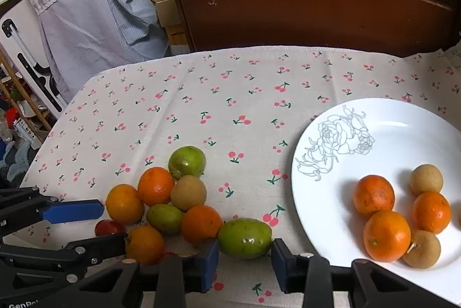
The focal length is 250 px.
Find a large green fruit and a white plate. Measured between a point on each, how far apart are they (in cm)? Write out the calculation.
Large green fruit: pixel (245, 238), depth ≈ 14.1 cm
White plate: pixel (399, 126), depth ≈ 21.4 cm
Offset in the image plane ≈ 17.9 cm
Depth offset = 21.4 - 14.1 = 7.3 cm
Straight-line distance = √(offset in the image plane² + depth offset²) = √(17.9² + 7.3²) = 19.3 cm
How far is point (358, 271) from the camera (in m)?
0.078
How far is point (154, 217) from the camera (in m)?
0.183
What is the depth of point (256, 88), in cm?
27.7
